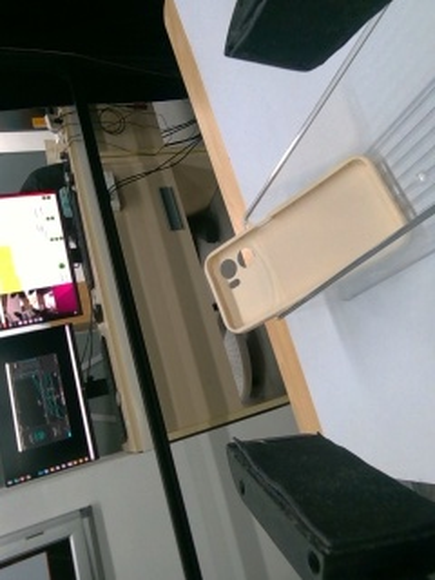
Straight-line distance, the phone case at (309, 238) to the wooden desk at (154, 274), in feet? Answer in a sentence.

Going straight from the phone case at (309, 238) to the wooden desk at (154, 274) covers 4.3ft.

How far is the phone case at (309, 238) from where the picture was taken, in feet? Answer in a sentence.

The phone case at (309, 238) has a depth from the camera of 1.1ft.

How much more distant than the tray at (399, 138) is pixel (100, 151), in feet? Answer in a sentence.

The difference in camera distance, pixel (100, 151) minus the tray at (399, 138), is 4.6ft.

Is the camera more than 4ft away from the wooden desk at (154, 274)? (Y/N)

Y

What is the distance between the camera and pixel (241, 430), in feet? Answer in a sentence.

Along the camera's viewing axis, pixel (241, 430) is 4.7ft out.

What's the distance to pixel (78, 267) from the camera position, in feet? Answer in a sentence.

The distance between the lens and pixel (78, 267) is 6.4ft.

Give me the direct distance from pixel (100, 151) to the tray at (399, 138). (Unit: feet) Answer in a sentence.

The real-world distance between pixel (100, 151) and the tray at (399, 138) is approximately 5.3ft.

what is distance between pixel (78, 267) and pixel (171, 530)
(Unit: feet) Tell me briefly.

Straight-line distance, pixel (78, 267) to pixel (171, 530): 4.1ft.

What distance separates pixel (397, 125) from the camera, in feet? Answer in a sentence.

In camera coordinates, pixel (397, 125) has a depth of 0.9ft.

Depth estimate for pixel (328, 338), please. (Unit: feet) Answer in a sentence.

Pixel (328, 338) is at a depth of 1.3ft.

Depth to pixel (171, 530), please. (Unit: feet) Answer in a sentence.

Measured from the camera, pixel (171, 530) is 4.1ft away.

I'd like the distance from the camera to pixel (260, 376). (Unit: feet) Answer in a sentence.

In camera coordinates, pixel (260, 376) has a depth of 6.7ft.

